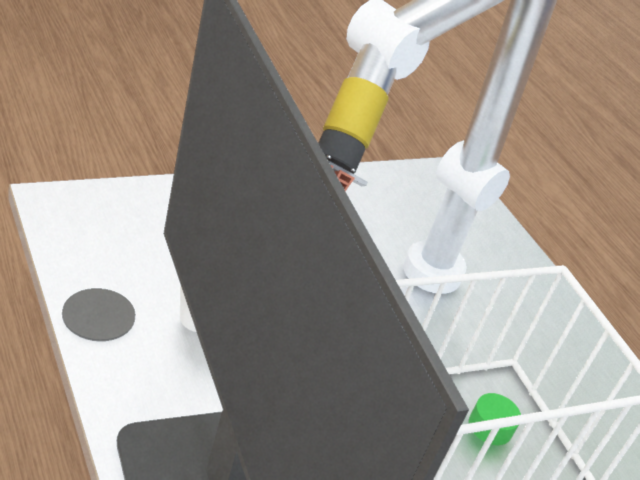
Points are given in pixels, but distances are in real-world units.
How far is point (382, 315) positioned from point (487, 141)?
683 millimetres

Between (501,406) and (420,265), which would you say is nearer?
(501,406)

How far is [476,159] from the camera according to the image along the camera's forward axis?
1.292 metres

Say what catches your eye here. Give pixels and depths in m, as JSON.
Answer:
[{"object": "cylinder", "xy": [492, 411], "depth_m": 1.221}]

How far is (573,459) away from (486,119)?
45.9 centimetres

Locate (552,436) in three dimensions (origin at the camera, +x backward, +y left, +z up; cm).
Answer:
(-105.2, -25.9, -21.9)

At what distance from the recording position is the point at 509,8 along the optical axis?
1.160 m

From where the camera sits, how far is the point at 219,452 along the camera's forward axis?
1.023 meters

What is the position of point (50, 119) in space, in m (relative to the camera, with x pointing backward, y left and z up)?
(-2.964, 0.847, 0.379)

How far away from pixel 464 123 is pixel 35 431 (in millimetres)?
2094

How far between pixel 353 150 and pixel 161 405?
1.263ft

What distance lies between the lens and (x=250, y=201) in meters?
0.867

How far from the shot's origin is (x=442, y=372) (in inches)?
22.70

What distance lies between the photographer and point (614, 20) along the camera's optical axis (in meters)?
4.751

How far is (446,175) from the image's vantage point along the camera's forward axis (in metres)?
1.332

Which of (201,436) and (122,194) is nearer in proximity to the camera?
(201,436)

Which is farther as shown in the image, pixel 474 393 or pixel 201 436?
pixel 474 393

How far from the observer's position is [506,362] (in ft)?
4.371
